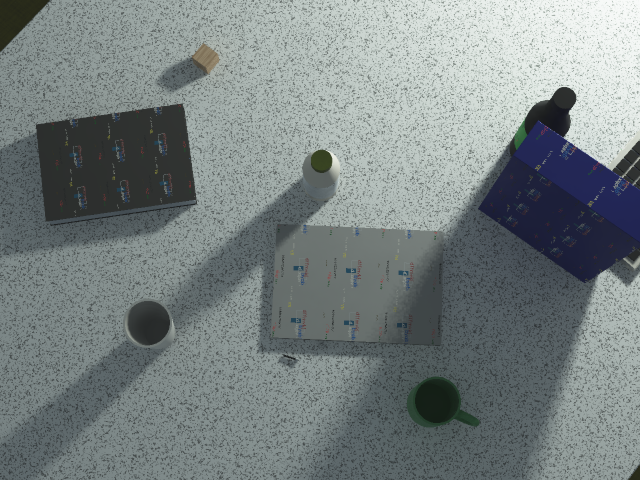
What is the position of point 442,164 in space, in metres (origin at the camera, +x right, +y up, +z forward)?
(0.185, 0.114, 1.593)

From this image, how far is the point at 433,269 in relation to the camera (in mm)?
1548

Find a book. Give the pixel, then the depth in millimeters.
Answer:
(358, 285), 1543 millimeters

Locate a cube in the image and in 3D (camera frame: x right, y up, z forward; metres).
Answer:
[205,58], at (-0.173, 0.274, 1.595)

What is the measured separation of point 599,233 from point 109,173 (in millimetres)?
705

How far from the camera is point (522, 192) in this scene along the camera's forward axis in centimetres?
139.4

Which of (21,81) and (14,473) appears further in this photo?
(21,81)

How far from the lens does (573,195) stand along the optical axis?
1.29 metres

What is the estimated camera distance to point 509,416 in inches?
59.69

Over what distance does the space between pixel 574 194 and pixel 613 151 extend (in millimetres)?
342

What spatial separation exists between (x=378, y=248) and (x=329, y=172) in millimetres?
151

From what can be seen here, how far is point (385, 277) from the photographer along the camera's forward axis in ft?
5.07

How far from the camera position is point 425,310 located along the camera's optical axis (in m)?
1.54

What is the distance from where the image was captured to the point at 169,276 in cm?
155.4

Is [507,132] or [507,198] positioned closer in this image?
[507,198]

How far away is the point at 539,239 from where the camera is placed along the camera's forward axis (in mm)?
1516

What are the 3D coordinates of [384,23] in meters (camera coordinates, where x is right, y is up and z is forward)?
(0.100, 0.336, 1.639)

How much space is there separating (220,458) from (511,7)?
32.19 inches
